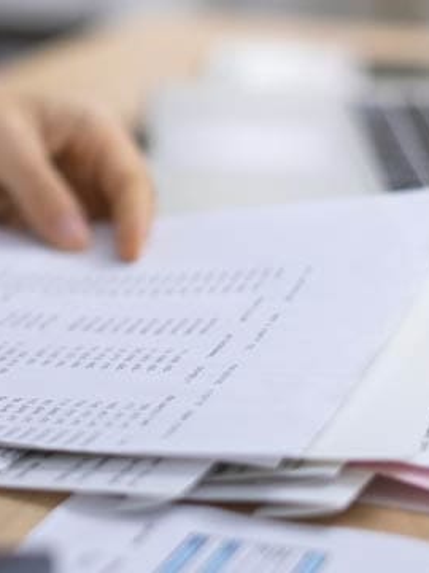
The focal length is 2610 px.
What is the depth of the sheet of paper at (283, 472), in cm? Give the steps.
Edge pixels: (209, 473), (344, 468)
Physical size ≈ 3.9 cm
Size in the image = sqrt((344 - 209)^2 + (473 - 468)^2) = 135 px
Depth = focal length * physical size / size in the image = 2610 * 3.9 / 135 = 75.4 cm
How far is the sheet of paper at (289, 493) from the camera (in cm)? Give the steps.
Edge pixels: (181, 500), (370, 481)
Physical size ≈ 5.4 cm
Size in the image = sqrt((370 - 181)^2 + (500 - 481)^2) = 190 px
Depth = focal length * physical size / size in the image = 2610 * 5.4 / 190 = 74.2 cm
